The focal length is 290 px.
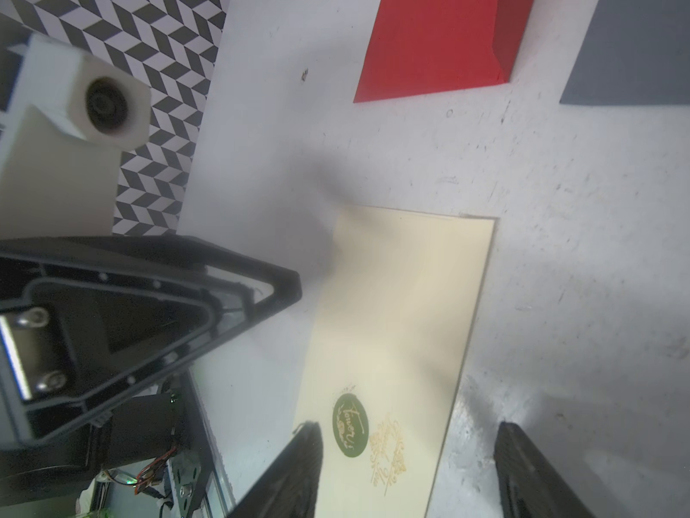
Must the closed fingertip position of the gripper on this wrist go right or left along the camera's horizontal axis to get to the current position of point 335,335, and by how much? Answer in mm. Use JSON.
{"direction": "left", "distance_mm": 21}

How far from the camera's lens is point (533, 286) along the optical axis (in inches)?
3.72

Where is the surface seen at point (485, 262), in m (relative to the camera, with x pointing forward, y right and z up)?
(0.110, 0.057, -0.001)

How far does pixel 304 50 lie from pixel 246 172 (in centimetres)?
12.7

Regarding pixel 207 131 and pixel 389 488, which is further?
pixel 207 131

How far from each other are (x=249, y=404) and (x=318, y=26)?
300 mm

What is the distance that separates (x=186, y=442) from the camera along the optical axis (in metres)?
0.321

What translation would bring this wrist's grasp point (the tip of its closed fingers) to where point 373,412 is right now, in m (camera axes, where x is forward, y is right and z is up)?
(0.055, -0.001, -0.020)

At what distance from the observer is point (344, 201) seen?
18.9cm

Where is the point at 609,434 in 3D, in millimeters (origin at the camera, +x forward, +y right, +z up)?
(72, 78, -49)

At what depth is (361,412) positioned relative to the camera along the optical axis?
0.153 meters

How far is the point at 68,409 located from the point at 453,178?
17.7cm

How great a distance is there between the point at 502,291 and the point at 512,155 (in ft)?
0.167

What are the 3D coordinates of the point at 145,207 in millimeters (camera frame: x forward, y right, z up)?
(558, -331, 80)

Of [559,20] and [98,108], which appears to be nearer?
[559,20]

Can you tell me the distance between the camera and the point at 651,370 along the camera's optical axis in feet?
0.220

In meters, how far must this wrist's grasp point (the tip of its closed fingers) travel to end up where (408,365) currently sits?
0.044

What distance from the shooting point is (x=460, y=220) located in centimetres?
12.1

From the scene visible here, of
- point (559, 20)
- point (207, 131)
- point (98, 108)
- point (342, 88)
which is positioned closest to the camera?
point (559, 20)

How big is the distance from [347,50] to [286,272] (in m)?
0.156

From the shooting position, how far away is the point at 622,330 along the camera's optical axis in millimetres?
73

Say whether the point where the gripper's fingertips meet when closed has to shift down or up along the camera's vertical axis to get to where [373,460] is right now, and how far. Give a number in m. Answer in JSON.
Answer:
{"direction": "down", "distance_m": 0.041}

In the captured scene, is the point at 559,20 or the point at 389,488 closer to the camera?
the point at 559,20

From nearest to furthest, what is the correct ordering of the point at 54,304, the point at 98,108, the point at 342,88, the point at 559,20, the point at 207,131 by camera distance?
the point at 559,20
the point at 54,304
the point at 98,108
the point at 342,88
the point at 207,131

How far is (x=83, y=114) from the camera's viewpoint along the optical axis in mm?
141

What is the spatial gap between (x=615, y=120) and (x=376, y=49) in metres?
0.146

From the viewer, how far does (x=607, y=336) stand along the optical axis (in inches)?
2.98
